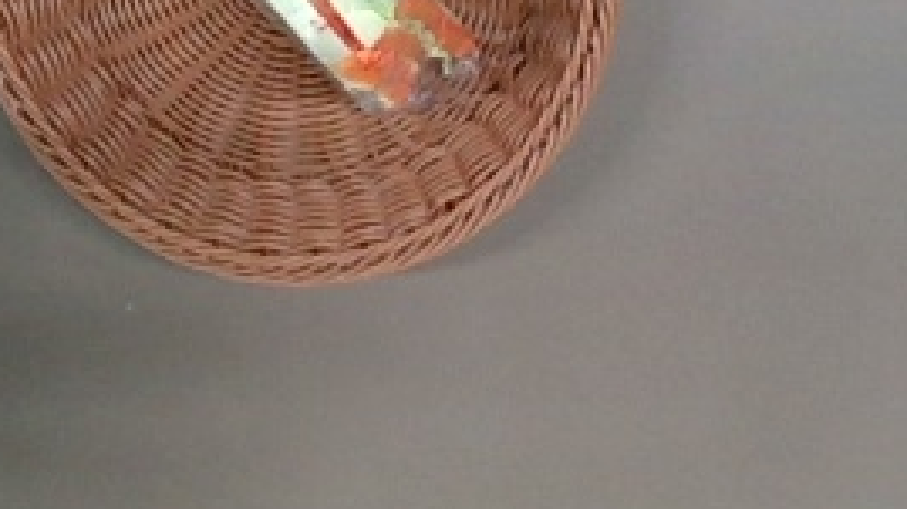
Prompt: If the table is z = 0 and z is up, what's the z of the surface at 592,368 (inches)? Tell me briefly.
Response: It's 0.0 inches up.

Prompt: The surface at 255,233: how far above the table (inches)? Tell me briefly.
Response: Its height is 1.6 inches.

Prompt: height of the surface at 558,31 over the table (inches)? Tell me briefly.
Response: Its height is 1.5 inches.

